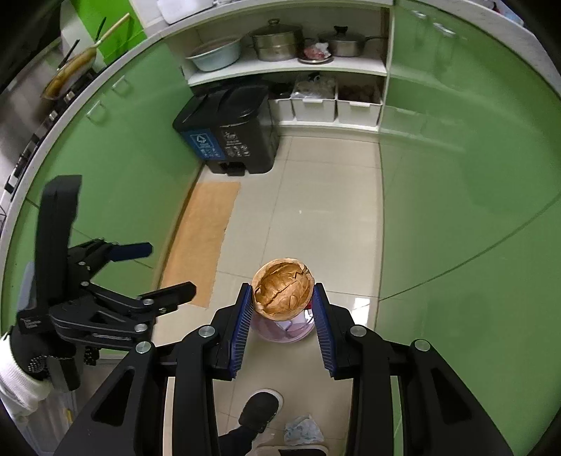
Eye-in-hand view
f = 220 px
(1) Which one is deeper in the image, the point at 225,361 or the point at 283,144?
Solution: The point at 283,144.
(2) What's farther from the viewpoint: the point at 384,188 or the point at 207,121?
Solution: The point at 384,188.
(3) How far does the camera sit from the point at 331,198?
Solution: 900mm.
(4) How far back from the lens is the point at 425,182?
Solution: 372mm.
(5) What is the depth value of the point at 180,73?
Solution: 709mm.
